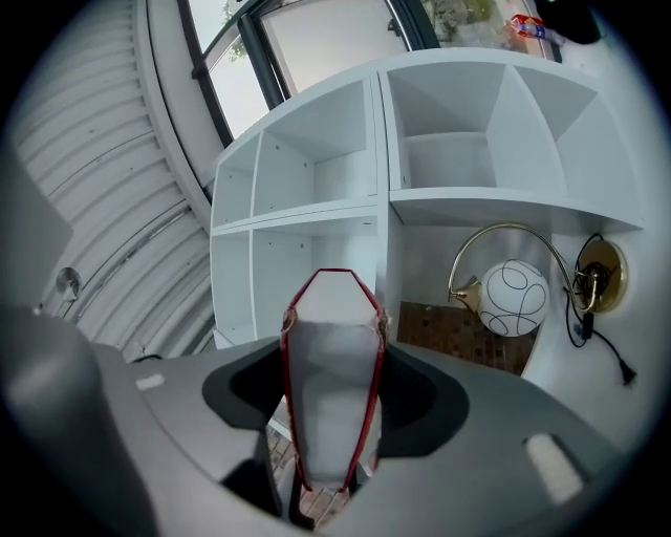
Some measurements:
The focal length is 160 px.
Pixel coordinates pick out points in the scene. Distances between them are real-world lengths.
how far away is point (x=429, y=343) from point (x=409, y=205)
807mm
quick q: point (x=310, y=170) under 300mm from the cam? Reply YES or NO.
NO
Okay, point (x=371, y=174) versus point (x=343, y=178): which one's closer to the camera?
point (x=371, y=174)
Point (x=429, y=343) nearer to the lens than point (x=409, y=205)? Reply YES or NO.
NO
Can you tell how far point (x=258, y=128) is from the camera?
348mm
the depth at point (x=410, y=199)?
189mm
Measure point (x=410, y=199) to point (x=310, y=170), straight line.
473mm
